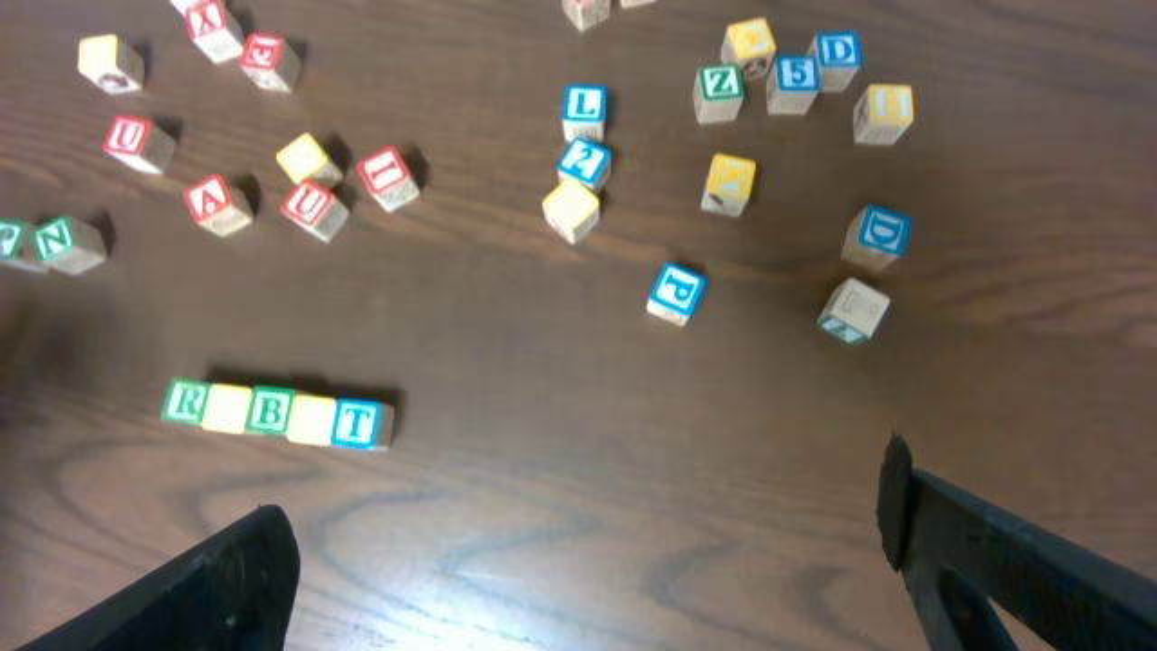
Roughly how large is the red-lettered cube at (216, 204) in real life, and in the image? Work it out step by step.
Physical span ≈ 4.3 cm
Endpoints: (204, 179), (231, 234)
Apparent span = sqrt((231 - 204)^2 + (234 - 179)^2) = 61 px
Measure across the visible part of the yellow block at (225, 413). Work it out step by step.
Physical span ≈ 3.1 cm
Endpoints: (221, 431), (232, 386)
Apparent span = sqrt((232 - 221)^2 + (431 - 386)^2) = 46 px
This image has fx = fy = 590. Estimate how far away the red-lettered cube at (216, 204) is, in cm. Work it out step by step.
Distance = focal length * physical span / apparent span = 590 * 4.3 / 61 = 41.6 cm
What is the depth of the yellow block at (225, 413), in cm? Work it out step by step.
Distance = focal length * physical span / apparent span = 590 * 3.1 / 46 = 39.8 cm
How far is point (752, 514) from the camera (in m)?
0.388
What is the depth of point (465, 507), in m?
0.399
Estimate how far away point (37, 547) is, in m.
0.407
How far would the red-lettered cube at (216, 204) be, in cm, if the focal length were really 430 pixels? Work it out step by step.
Distance = focal length * physical span / apparent span = 430 * 4.3 / 61 = 30.3 cm
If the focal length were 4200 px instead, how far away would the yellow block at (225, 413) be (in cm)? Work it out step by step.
Distance = focal length * physical span / apparent span = 4200 * 3.1 / 46 = 283.0 cm
